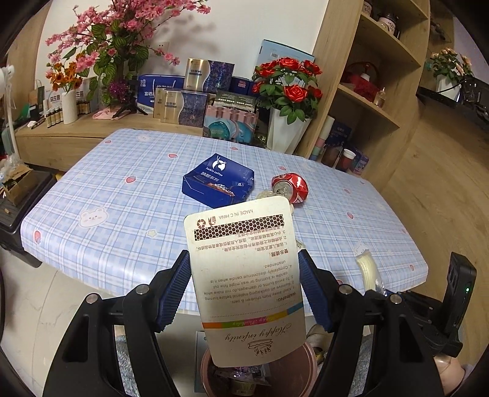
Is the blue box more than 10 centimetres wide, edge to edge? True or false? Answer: true
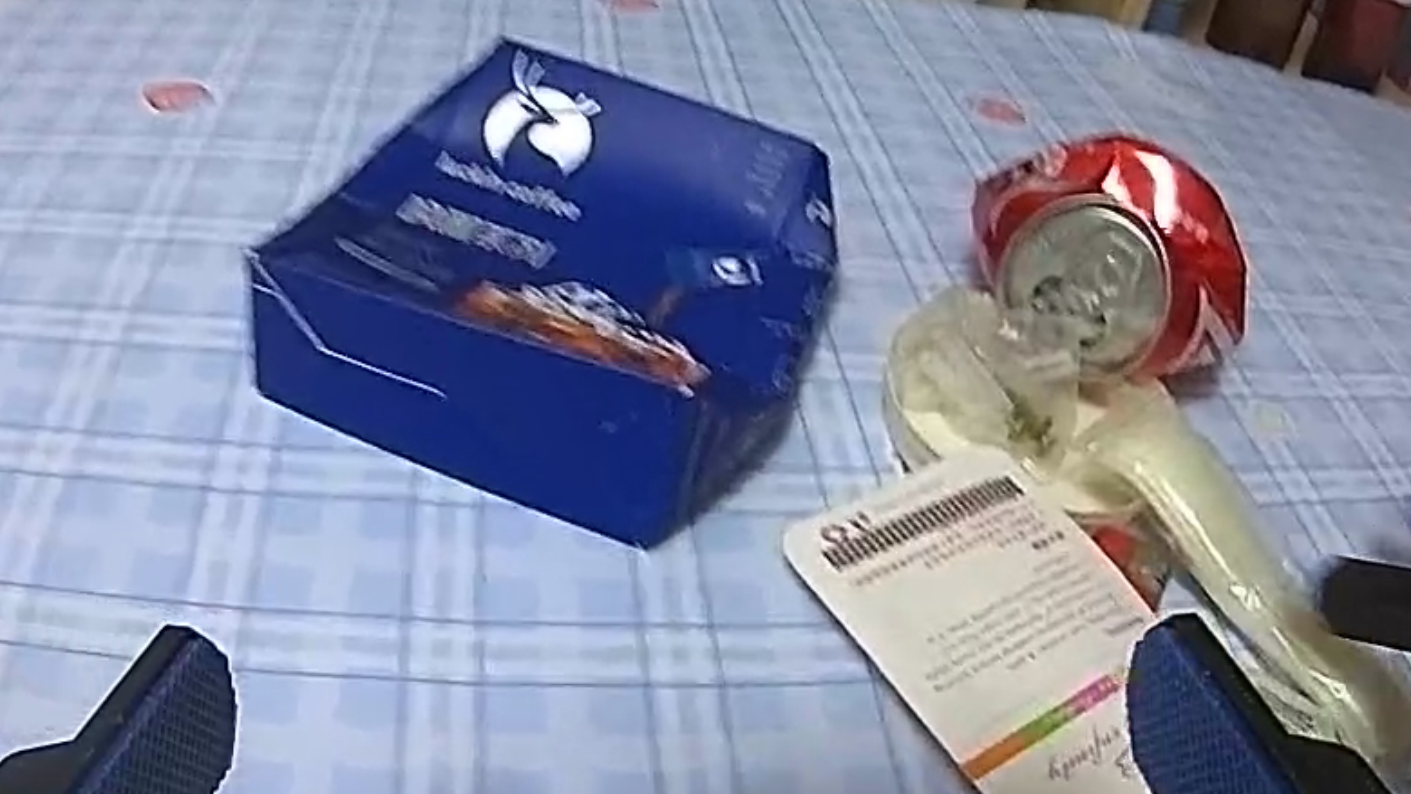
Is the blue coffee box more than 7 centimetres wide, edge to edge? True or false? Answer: true
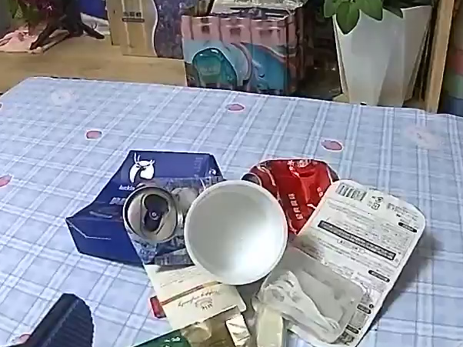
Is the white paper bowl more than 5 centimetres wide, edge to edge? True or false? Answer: true
